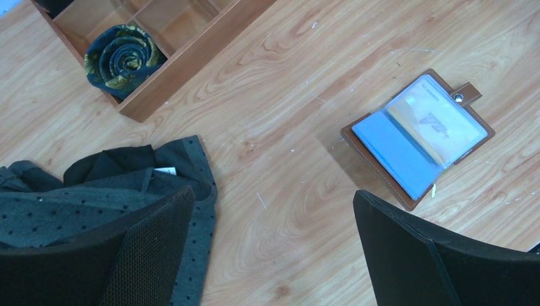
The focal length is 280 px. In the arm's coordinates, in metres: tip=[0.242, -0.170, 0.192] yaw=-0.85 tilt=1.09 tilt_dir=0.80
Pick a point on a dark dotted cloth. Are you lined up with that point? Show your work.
Dark dotted cloth: pixel (51, 210)
Where the gripper would land if lowered vertically: (299, 203)
Offset right in the picture ≈ -0.261 m
Offset up in the picture ≈ -0.013 m
Picture right, in the arm's axes = (cos(yaw), sin(yaw)) = (cos(-0.85), sin(-0.85)) = (0.660, -0.751)
Picture up, in the arm's axes = (-sin(yaw), cos(yaw)) = (0.751, 0.660)
Move = offset right × picture right + offset up × picture up = -0.261 × (0.660, -0.751) + (-0.013) × (0.751, 0.660) = (-0.182, 0.187) m
Goal = tip + move = (0.242, -0.170) + (-0.182, 0.187) = (0.060, 0.017) m
Distance to move = √((-0.182)² + 0.187²) = 0.261 m
Lined up (within 0.02 m)? 0.261 ≥ 0.02, so no
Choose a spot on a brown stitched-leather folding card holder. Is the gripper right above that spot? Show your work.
Brown stitched-leather folding card holder: pixel (417, 136)
Where the gripper would land if lowered vertically: (299, 203)
Offset right in the picture ≈ 0.133 m
Offset up in the picture ≈ 0.074 m
Picture right, in the arm's axes = (cos(yaw), sin(yaw)) = (cos(-0.85), sin(-0.85)) = (0.660, -0.751)
Picture up, in the arm's axes = (-sin(yaw), cos(yaw)) = (0.751, 0.660)
Move = offset right × picture right + offset up × picture up = 0.133 × (0.660, -0.751) + 0.074 × (0.751, 0.660) = (0.143, -0.051) m
Goal = tip + move = (0.242, -0.170) + (0.143, -0.051) = (0.385, -0.221) m
Distance to move = √(0.143² + (-0.051)²) = 0.152 m
Lined up (within 0.02 m)? 0.152 ≥ 0.02, so no
